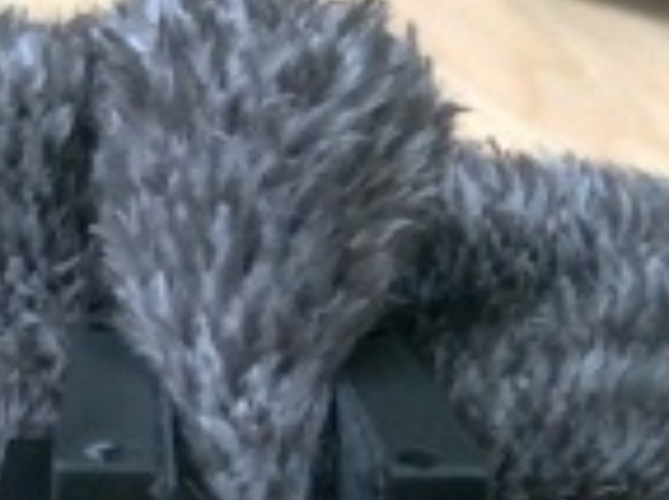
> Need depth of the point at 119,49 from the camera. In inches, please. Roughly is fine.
The point at 119,49 appears at a camera distance of 3 inches.
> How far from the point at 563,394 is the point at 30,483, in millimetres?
In the real scene, the point at 30,483 and the point at 563,394 are separated by 45 millimetres, point to point.
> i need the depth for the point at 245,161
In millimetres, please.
The z-distance from the camera to the point at 245,161 is 79 millimetres.
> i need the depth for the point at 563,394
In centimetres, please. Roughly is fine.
The distance between the lens and the point at 563,394 is 9 centimetres.
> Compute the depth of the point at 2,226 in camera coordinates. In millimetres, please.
From the viewpoint of this photo, the point at 2,226 is 81 millimetres away.
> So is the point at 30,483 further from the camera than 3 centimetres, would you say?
Yes
